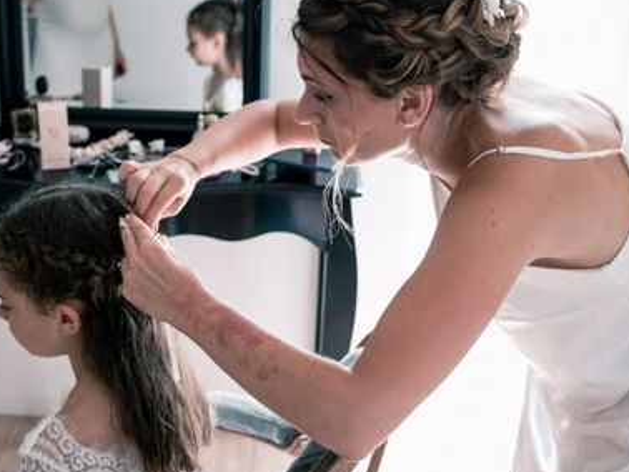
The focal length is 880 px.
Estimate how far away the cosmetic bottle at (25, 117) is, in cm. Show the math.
Edge pixels: (27, 97), (28, 143)
Actual span ≈ 10.2 cm
Span in the image = √((28 - 27)² + (143 - 97)²) = 46 px
Distance from the camera = focal length · actual span / span in the image = 880 · 10.2 / 46 = 195.1 cm
